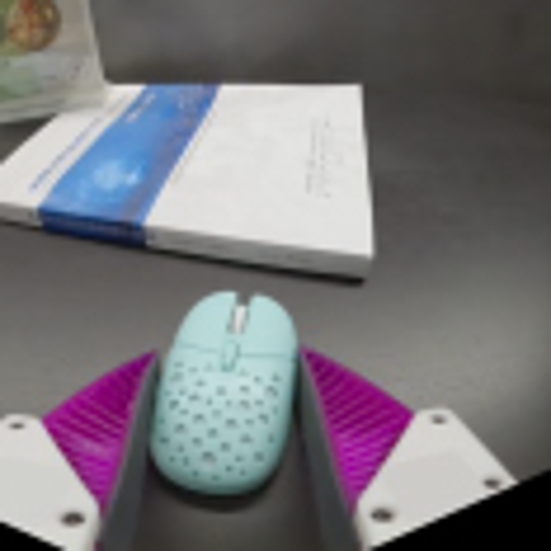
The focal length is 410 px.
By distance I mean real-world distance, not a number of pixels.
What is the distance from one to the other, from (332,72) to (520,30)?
11.74 inches

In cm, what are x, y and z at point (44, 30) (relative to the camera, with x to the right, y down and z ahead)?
(-22.0, -23.2, 30.0)

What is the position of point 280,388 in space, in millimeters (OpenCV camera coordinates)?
(3, 43, 153)

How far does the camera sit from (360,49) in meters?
0.431

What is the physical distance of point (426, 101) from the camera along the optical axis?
1.515 ft

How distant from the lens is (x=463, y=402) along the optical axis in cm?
19.7

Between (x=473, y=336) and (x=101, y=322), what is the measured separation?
21.7cm

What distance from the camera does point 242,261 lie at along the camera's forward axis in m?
0.261

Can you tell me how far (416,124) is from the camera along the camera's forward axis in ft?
1.354

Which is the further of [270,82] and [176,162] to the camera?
[270,82]

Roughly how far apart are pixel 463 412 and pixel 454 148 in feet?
0.938

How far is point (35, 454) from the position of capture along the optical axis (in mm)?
83

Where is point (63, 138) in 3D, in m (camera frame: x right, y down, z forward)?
(-0.185, -0.116, 0.312)

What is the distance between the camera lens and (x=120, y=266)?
0.251m

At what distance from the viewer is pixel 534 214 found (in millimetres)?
313

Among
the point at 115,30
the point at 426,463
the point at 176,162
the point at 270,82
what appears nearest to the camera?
the point at 426,463

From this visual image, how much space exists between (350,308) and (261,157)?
137 millimetres

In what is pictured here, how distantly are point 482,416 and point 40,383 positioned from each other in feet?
0.763

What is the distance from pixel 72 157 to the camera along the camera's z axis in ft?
0.962

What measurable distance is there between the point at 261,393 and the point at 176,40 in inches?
16.04

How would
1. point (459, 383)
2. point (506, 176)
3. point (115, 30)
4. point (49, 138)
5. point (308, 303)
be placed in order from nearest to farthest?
point (459, 383), point (308, 303), point (49, 138), point (506, 176), point (115, 30)

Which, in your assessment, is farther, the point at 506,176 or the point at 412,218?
the point at 506,176

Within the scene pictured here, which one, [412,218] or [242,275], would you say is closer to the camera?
[242,275]
